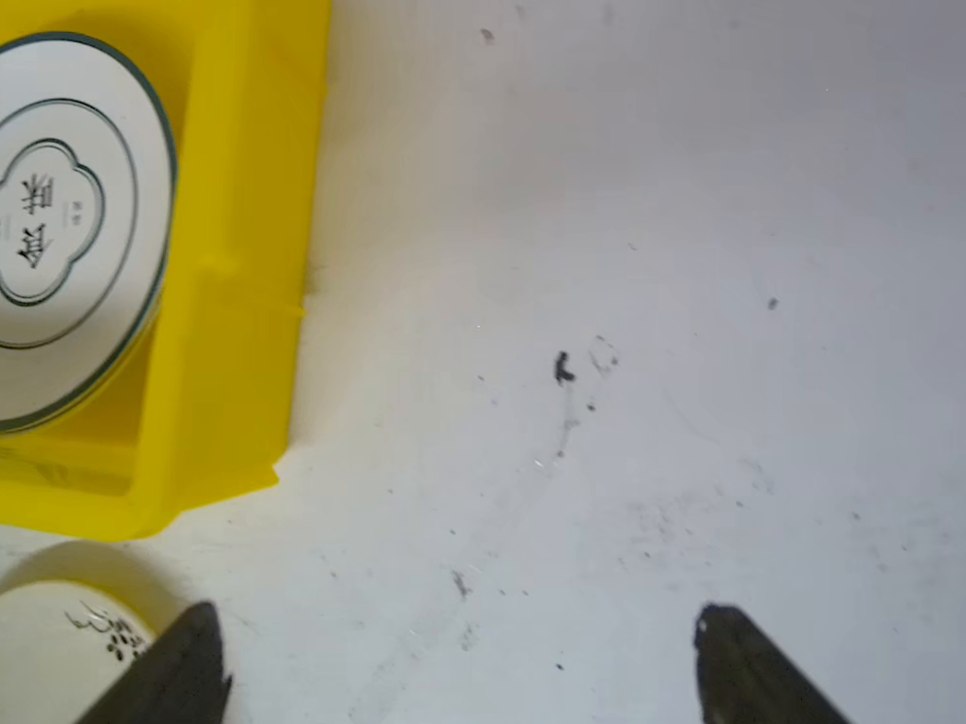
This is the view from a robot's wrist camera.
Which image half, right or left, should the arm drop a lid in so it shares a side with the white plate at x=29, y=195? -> left
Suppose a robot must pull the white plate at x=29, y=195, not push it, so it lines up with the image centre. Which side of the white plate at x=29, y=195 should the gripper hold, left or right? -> right
